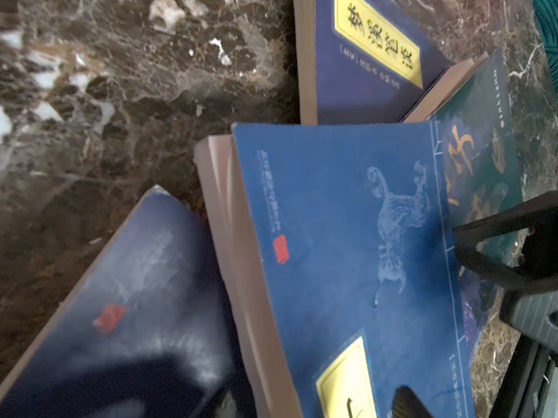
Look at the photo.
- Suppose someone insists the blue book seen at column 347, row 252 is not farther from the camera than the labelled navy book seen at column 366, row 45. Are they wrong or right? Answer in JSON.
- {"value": "right"}
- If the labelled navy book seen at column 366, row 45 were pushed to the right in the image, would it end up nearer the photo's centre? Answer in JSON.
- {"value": "no"}
